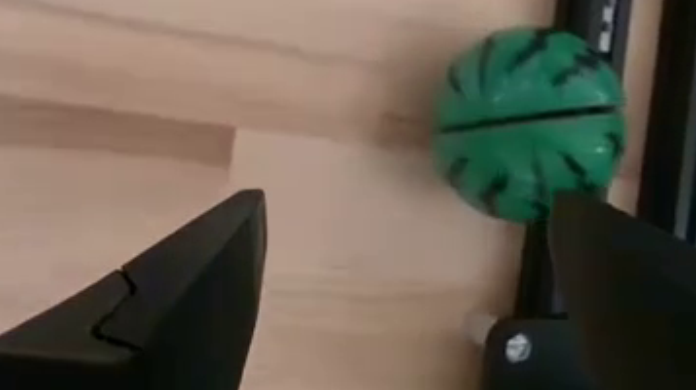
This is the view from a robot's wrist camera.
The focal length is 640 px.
[request] Compared with panning left, does panning the camera right carry less or more chance of the dark green striped toy ball blocking the middle of the view?
[reply] more
[request] To slide the dark green striped toy ball away from the centre of the photo, which side of it should I push, right or left?
[reply] left
